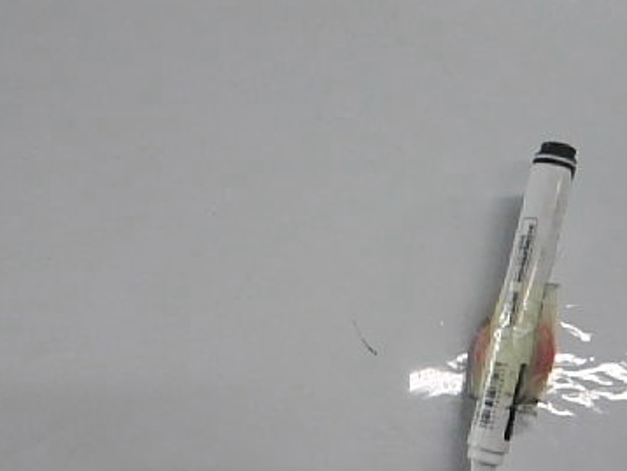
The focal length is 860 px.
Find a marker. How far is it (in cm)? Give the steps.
Position in the image: (514, 326)
Edge pixels: (491, 326), (535, 336)
Size in pixels = sqrt((535 - 491)**2 + (336 - 326)**2) = 45 px
True size ~ 1.6 cm
Distance = focal length * true size / size in pixels = 860 * 1.6 / 45 = 30.6 cm
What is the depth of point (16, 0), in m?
0.315
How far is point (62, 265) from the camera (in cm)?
30.9
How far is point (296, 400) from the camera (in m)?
0.313
